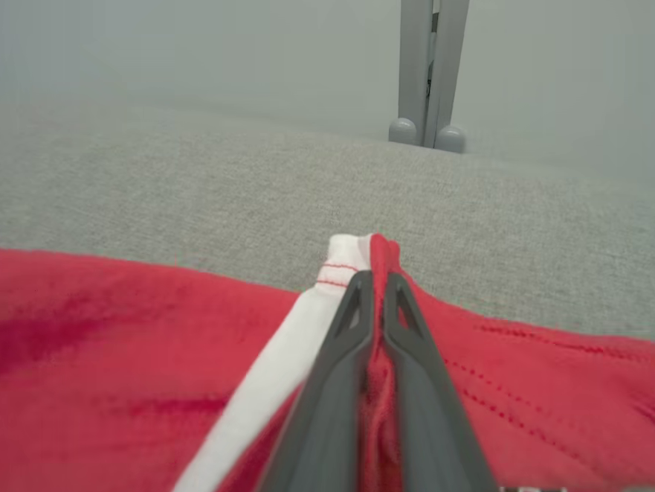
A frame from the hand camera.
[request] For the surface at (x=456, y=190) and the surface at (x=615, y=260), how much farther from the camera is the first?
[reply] The depth gap between the surface at (x=615, y=260) and the farther surface at (x=456, y=190) is 0.048 m.
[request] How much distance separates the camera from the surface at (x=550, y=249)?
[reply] In this image, the depth of the surface at (x=550, y=249) is roughly 0.157 m.
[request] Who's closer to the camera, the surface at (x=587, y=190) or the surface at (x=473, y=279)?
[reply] Depth-wise, of the surface at (x=587, y=190) and the surface at (x=473, y=279), the nearer is the surface at (x=473, y=279).
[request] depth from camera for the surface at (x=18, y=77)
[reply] The surface at (x=18, y=77) sits 0.749 m from the camera.
